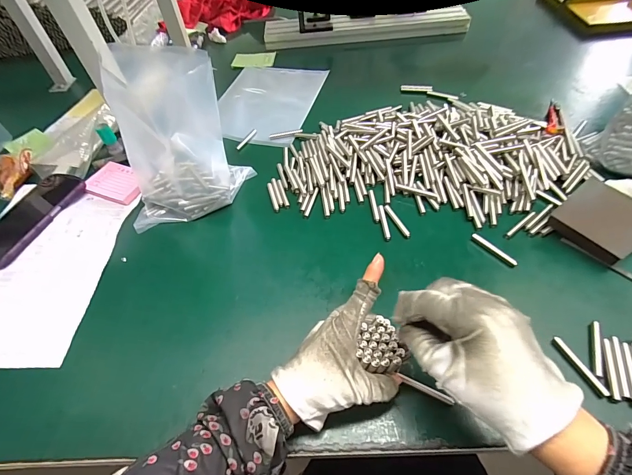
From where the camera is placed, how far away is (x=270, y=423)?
0.260m

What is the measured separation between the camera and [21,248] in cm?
46.5

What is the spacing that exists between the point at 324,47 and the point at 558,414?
903mm

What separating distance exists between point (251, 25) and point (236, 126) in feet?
1.835

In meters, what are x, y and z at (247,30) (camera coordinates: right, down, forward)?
(-0.203, -0.610, 0.999)

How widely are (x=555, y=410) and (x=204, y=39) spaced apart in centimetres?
106.4

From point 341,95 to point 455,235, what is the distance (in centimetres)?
41.0

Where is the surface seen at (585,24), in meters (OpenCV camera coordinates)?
(0.629, -0.497, 0.789)

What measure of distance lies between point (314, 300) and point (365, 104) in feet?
1.435

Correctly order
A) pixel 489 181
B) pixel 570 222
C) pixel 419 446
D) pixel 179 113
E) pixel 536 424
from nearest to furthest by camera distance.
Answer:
1. pixel 536 424
2. pixel 419 446
3. pixel 570 222
4. pixel 179 113
5. pixel 489 181

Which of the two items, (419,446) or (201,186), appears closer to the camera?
(419,446)

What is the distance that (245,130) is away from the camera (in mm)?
632

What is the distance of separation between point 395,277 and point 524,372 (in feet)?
0.647

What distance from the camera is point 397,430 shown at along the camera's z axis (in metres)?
0.299

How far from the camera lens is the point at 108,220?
49.3 centimetres

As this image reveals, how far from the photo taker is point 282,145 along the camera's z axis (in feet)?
1.921

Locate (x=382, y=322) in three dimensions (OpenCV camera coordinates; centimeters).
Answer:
(6.0, 7.7, 30.8)

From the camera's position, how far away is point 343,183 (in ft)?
1.641

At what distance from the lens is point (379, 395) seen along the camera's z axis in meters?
0.282

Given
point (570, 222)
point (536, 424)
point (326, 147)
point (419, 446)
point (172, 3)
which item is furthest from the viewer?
point (172, 3)

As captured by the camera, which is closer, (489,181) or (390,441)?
(390,441)

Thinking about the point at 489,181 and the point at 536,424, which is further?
the point at 489,181

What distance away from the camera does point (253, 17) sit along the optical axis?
99.6cm
